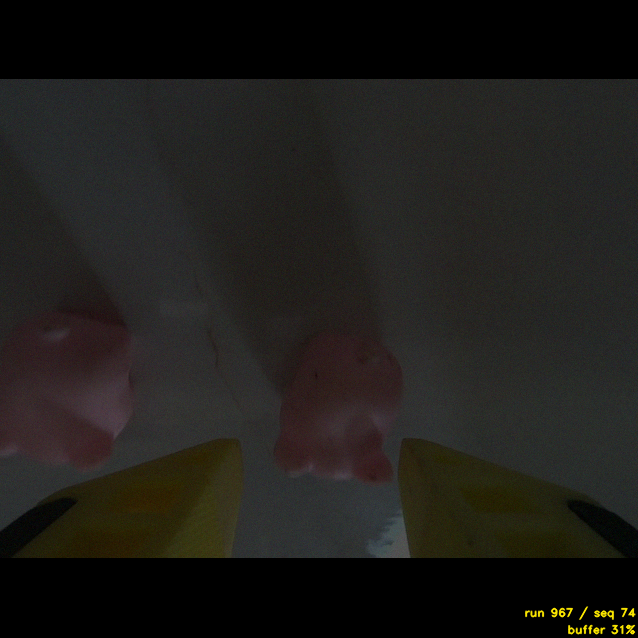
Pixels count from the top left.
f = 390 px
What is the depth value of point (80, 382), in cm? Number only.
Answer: 9
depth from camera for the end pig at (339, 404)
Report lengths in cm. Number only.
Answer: 10
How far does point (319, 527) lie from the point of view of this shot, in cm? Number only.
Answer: 15
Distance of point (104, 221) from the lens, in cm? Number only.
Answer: 10
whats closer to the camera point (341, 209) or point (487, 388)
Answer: point (341, 209)
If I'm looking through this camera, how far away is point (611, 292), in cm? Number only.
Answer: 11
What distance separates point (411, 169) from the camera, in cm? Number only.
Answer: 10
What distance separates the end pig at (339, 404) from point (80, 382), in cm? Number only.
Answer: 6
